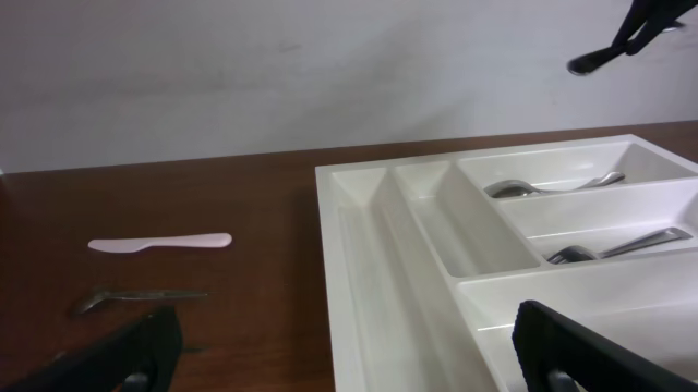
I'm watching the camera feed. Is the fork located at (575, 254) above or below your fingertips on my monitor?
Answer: above
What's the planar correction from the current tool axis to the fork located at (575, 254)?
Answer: 0.220 m to the right, then 0.129 m down
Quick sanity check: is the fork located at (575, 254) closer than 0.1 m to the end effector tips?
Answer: no
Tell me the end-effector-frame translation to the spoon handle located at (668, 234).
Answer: 0.335 m to the right, then 0.126 m down, then 0.244 m forward
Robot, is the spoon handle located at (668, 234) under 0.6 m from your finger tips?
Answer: yes
